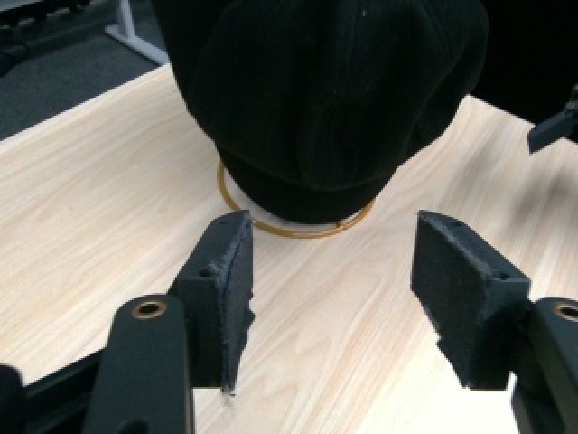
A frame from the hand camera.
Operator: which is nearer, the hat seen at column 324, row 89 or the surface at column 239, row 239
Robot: the surface at column 239, row 239
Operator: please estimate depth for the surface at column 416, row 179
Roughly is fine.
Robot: 41 centimetres
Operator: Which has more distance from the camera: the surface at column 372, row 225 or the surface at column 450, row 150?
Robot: the surface at column 450, row 150
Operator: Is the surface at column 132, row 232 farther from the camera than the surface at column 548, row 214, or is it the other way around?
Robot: the surface at column 548, row 214
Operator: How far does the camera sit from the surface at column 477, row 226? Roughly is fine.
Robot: 38 centimetres
